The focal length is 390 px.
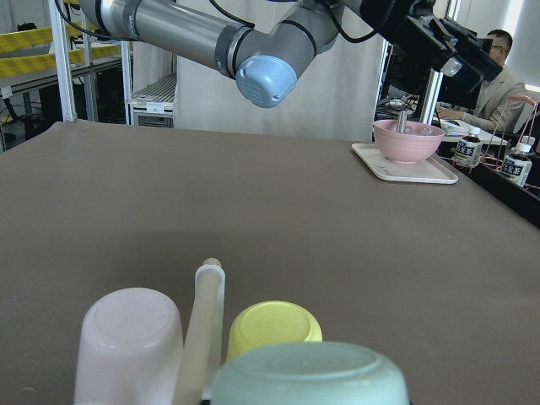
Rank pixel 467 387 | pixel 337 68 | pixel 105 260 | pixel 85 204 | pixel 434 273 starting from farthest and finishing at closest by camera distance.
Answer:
pixel 337 68 > pixel 85 204 > pixel 434 273 > pixel 105 260 > pixel 467 387

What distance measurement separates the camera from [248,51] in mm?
507

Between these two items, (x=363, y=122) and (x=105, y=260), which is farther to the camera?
(x=363, y=122)

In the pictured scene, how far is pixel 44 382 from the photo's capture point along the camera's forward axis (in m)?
0.372

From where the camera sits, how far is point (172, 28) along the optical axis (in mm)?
535

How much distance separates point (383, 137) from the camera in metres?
1.103

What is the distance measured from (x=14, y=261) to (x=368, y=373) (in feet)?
1.856

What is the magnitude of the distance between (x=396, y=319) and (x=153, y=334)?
1.194 feet

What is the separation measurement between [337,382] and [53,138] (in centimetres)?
116.4

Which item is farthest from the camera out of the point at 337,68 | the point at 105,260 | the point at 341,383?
the point at 337,68

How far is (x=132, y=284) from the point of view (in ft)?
1.710

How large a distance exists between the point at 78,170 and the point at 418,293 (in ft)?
2.446

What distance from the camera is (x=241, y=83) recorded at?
50.9 centimetres

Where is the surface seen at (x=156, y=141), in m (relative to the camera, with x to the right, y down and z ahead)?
(-0.334, -0.175, 1.138)

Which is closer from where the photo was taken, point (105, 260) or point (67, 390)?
point (67, 390)

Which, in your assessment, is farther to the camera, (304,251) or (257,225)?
(257,225)

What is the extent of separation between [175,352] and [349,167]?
0.885 m

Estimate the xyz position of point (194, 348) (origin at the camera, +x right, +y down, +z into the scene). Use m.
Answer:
(-0.040, 0.076, 0.201)

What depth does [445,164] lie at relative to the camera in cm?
115.4

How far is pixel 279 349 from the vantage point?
0.144 meters

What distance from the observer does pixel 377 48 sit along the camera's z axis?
178.3 centimetres

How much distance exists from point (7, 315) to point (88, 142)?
718 millimetres

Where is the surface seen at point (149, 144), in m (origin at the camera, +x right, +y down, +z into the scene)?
(-0.344, -0.160, 1.107)
